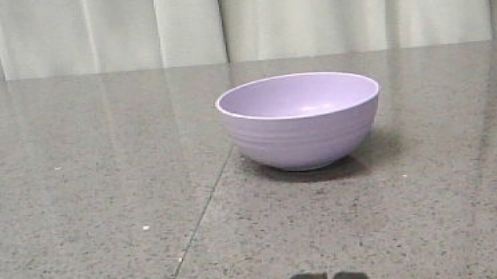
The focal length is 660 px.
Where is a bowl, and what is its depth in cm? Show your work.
Location: (299, 120)
Opposite edges: (222, 121), (372, 121)
Apparent size = 372 − 222 = 150 px
Physical size ≈ 11.5 cm
Distance from the camera = focal length × physical size / apparent size = 660 × 11.5 / 150 = 50.6 cm
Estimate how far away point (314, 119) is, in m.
0.48
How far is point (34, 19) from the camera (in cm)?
94.8
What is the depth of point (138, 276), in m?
0.40
